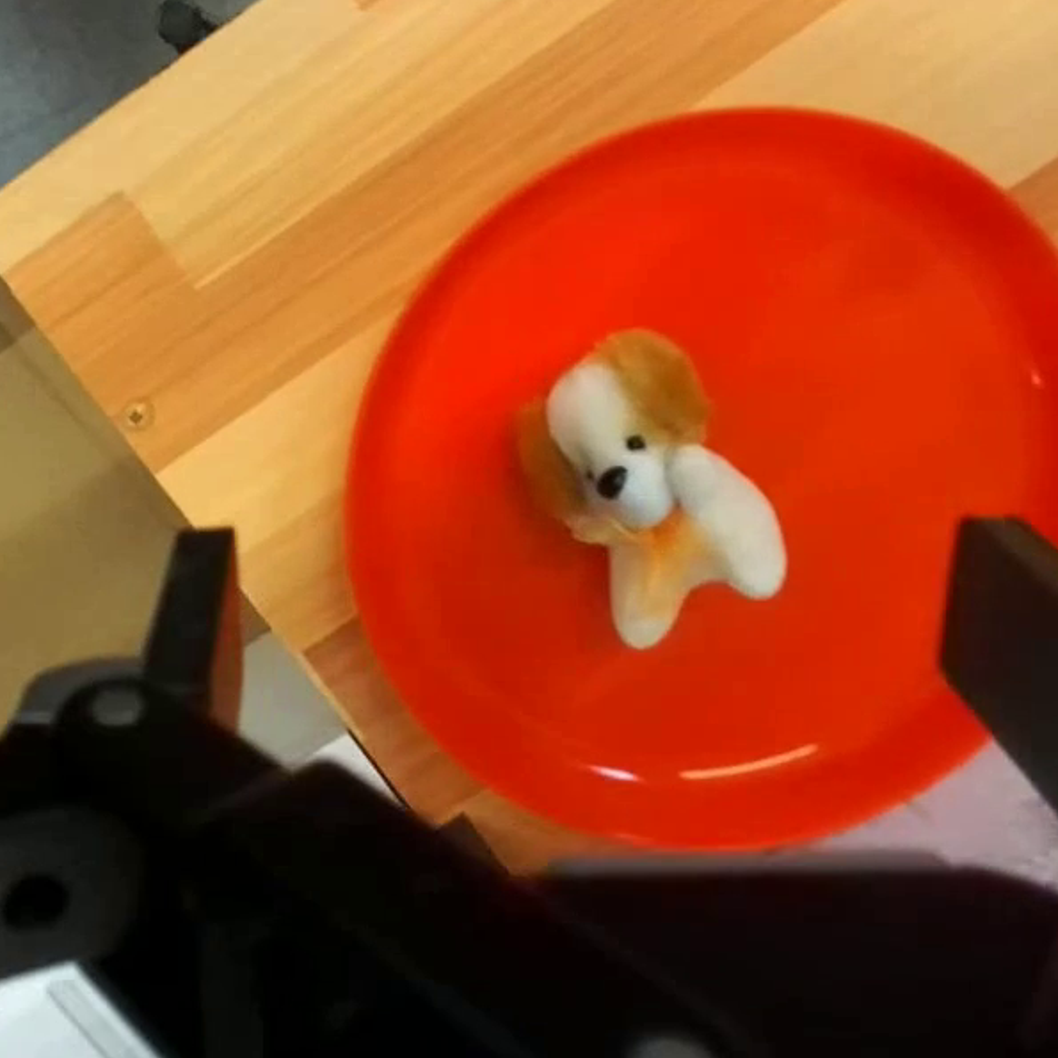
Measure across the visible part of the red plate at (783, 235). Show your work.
True span ≈ 17.4 cm
Edges: (514, 800), (938, 151)
Span in pixels = √((938 - 514)² + (800 - 151)²) = 775 px
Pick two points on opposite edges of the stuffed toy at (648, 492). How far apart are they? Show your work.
True span ≈ 5.4 cm
Edges: (576, 365), (700, 583)
Span in pixels = √((700 - 576)² + (583 - 365)²) = 251 px
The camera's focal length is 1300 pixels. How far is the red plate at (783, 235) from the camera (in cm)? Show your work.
Depth = focal length × true span / span in pixels = 1300 × 17.4 / 775 = 29.2 cm
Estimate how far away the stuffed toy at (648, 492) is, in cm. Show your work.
Depth = focal length × true span / span in pixels = 1300 × 5.4 / 251 = 28.0 cm
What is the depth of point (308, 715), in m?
0.349
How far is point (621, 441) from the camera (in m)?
0.276
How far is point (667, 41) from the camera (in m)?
0.299
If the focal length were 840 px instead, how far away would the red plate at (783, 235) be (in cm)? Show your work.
Depth = focal length × true span / span in pixels = 840 × 17.4 / 775 = 18.9 cm
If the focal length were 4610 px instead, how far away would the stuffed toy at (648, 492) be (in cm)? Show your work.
Depth = focal length × true span / span in pixels = 4610 × 5.4 / 251 = 99.2 cm
